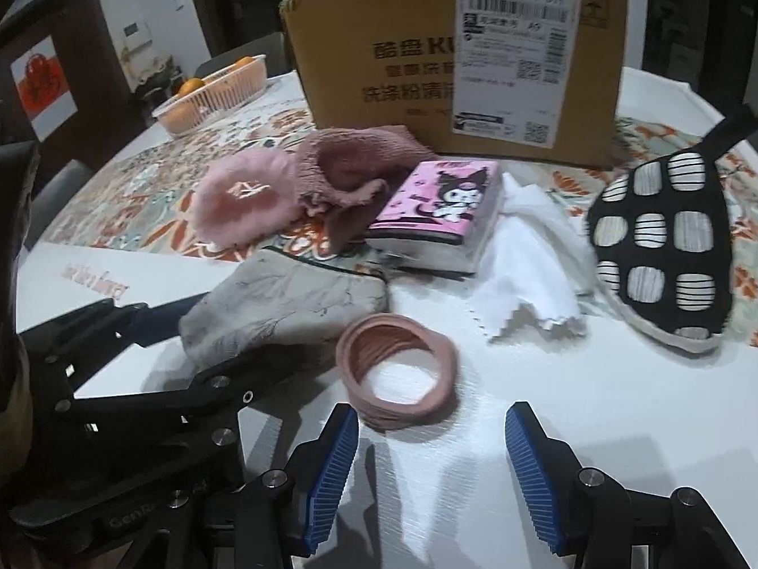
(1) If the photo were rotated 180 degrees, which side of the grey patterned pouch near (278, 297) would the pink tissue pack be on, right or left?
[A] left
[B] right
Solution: A
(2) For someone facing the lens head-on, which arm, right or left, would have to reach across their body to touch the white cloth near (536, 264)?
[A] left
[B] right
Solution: B
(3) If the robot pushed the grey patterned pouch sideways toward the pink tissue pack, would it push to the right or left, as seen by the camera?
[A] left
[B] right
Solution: B
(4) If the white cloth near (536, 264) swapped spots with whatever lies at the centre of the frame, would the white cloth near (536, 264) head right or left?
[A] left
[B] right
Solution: A
